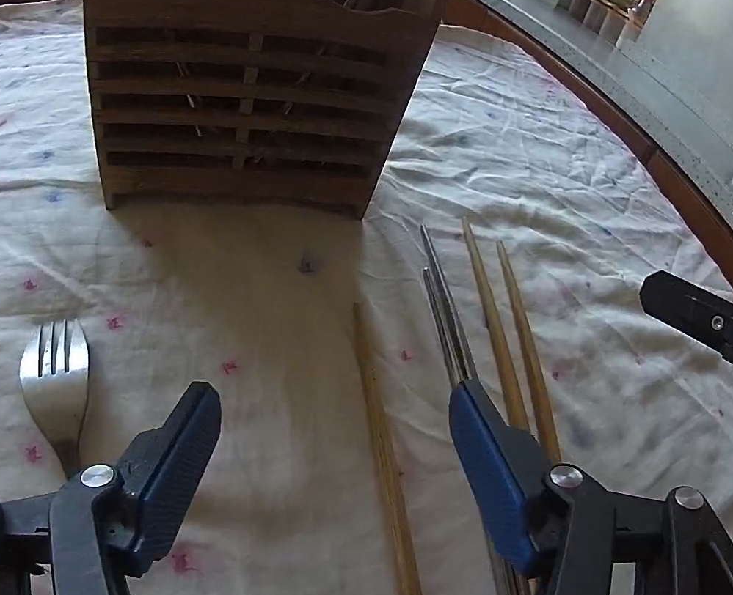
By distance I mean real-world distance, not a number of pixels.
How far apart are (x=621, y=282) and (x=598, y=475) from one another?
0.148 meters

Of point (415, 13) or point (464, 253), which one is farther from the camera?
point (464, 253)

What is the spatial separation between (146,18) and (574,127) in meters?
0.448

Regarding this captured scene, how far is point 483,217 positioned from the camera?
0.277 metres

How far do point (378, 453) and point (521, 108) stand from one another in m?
0.400

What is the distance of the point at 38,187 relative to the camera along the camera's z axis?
7.43 inches

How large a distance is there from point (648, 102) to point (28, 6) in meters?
0.783

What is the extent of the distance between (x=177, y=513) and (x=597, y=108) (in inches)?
26.58

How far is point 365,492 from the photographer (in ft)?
0.502

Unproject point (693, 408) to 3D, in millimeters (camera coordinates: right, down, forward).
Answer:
(209, 73, 227)

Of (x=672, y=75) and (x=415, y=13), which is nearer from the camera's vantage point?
(x=415, y=13)

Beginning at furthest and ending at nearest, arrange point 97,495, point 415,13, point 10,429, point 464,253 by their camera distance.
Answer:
point 464,253
point 415,13
point 10,429
point 97,495

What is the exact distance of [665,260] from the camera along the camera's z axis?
32.4 centimetres

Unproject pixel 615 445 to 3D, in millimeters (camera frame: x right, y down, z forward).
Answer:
(126, 76, 196)

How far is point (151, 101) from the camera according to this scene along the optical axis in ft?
0.541

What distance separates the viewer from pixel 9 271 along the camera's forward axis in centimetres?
15.6

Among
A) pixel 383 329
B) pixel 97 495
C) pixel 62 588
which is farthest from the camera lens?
pixel 383 329

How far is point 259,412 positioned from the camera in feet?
0.524

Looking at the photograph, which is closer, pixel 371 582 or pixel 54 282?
pixel 371 582

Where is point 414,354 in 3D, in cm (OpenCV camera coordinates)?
(2.1, 2.5, 19.7)

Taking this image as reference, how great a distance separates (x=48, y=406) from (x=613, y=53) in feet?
3.249

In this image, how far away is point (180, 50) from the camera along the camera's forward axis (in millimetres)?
147

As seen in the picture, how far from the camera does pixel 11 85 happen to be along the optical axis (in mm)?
236
